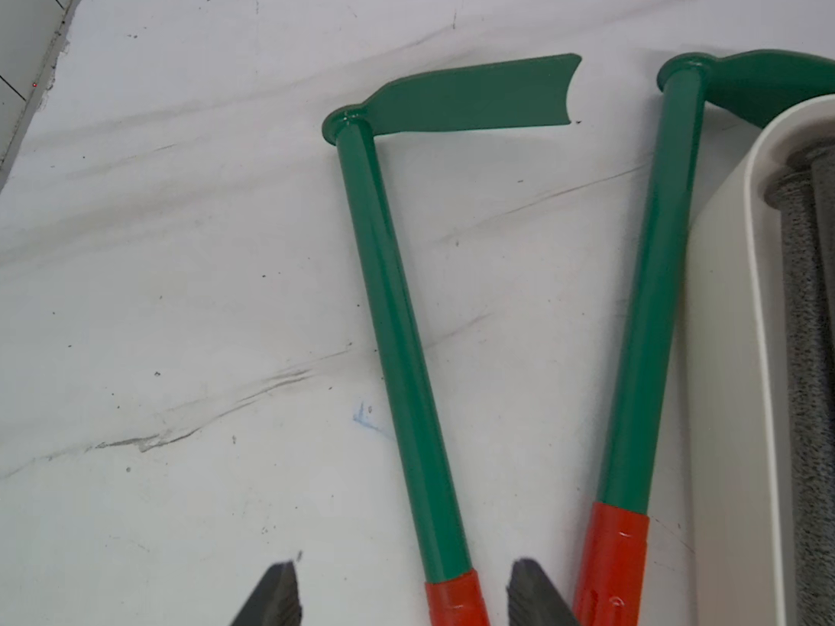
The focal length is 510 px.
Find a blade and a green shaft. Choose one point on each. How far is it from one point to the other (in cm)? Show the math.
Blade: pixel (513, 93), depth ≈ 27.0 cm
Green shaft: pixel (396, 332), depth ≈ 25.2 cm
Offset in the image plane ≈ 13.2 cm
Depth offset = 27.0 − 25.2 = 1.8 cm
Distance = √(offset in the image plane² + depth offset²) = √(13.2² + 1.8²) = 13.3 cm
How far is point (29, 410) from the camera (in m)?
0.269
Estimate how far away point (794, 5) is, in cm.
32.3
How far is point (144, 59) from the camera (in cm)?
33.2
